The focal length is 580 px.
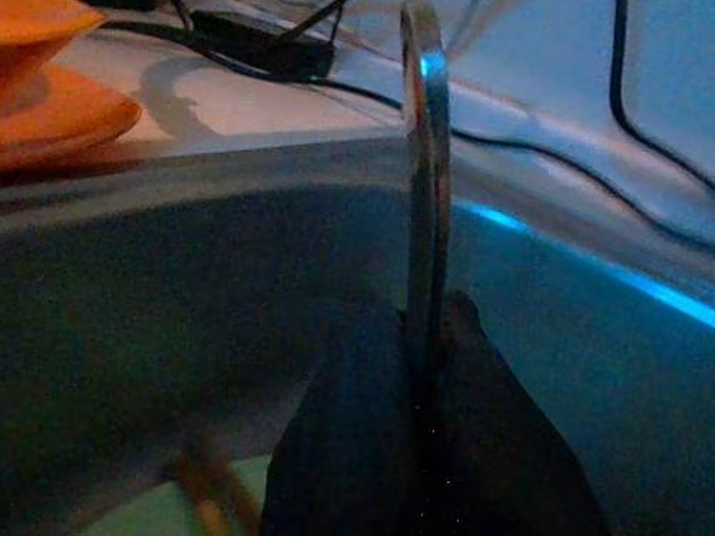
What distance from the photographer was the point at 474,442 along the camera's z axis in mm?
63

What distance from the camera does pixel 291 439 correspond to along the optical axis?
0.218 ft

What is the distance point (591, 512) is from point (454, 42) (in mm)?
444

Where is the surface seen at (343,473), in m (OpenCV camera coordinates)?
(-0.001, 0.022, 0.061)

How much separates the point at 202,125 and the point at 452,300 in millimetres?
315

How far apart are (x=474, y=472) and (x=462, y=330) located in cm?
2.3

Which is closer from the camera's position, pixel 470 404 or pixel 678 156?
pixel 470 404

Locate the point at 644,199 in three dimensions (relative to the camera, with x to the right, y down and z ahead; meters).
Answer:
(0.185, -0.044, 0.367)

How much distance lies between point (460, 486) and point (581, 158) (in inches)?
14.80

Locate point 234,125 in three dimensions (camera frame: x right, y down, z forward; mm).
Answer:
(-81, -93, 379)

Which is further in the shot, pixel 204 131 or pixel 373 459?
pixel 204 131

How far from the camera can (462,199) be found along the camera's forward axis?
0.34 meters

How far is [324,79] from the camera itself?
0.51 metres

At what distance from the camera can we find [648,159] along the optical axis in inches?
14.69

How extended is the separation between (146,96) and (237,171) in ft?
0.42

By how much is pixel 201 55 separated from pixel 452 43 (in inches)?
8.77

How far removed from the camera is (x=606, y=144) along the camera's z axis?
39.0 cm

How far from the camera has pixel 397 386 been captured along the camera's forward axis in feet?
0.23

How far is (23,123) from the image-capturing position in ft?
0.83

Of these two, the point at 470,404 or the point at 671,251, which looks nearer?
the point at 470,404

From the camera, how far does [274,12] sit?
22.92 inches
